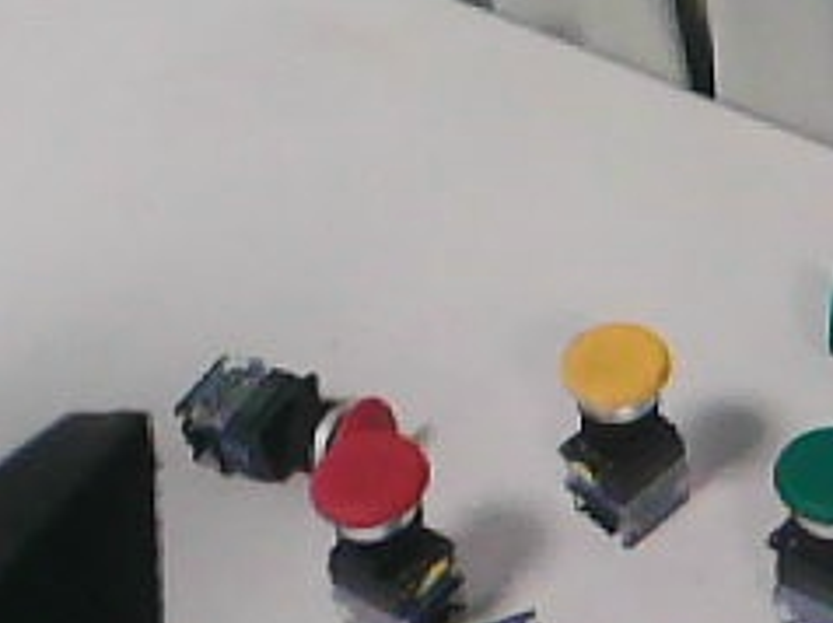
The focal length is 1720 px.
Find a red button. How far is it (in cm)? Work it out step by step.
Position in the image: (369, 481)
Endpoints: (337, 527), (400, 438)
Span in pixels = √((400 - 337)² + (527 - 438)²) = 109 px
True span ≈ 3.5 cm
Distance = focal length · true span / span in pixels = 1720 · 3.5 / 109 = 55.2 cm
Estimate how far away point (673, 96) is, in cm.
81.8
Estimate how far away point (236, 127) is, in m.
0.831
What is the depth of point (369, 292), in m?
0.733
